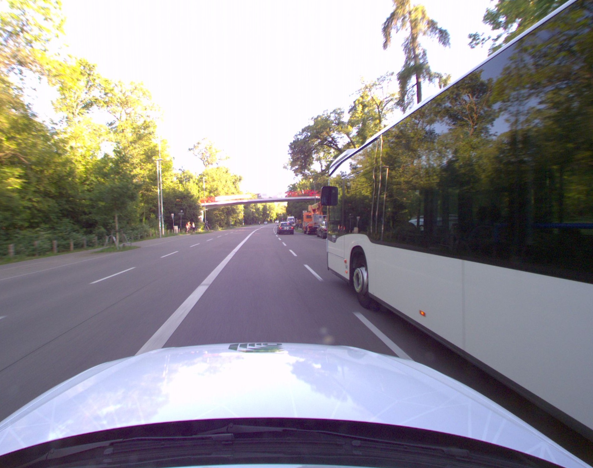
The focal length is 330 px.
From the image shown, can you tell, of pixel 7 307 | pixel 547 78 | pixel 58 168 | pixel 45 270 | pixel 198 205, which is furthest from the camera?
pixel 198 205

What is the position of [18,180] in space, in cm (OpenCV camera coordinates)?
(-1417, -265, 1471)

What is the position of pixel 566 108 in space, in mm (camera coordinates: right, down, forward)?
(2858, -1343, 3923)

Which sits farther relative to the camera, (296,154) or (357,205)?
(296,154)

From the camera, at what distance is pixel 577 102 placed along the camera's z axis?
12.2 feet

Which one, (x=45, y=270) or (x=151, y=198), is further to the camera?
(x=151, y=198)

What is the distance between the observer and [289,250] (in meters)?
16.9

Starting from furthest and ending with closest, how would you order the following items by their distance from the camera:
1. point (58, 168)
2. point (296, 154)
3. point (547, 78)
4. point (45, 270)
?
point (296, 154) → point (58, 168) → point (45, 270) → point (547, 78)

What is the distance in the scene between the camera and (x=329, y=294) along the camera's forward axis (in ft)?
22.8

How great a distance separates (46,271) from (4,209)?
7585 millimetres

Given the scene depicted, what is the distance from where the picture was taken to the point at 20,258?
1436 cm

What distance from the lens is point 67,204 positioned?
878 inches

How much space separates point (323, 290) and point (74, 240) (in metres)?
19.6

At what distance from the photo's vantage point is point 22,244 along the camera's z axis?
15.5 meters

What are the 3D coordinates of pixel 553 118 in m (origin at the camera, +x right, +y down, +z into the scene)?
(2.93, -1.34, 4.21)

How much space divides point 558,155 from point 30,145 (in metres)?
22.1

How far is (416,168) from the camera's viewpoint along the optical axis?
6.90 metres

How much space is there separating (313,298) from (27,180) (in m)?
21.5

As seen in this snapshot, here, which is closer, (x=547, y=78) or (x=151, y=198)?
(x=547, y=78)

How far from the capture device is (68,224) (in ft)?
73.2

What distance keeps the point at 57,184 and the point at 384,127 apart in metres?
26.0

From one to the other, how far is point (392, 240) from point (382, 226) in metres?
0.81

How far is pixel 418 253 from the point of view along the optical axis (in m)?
3.93
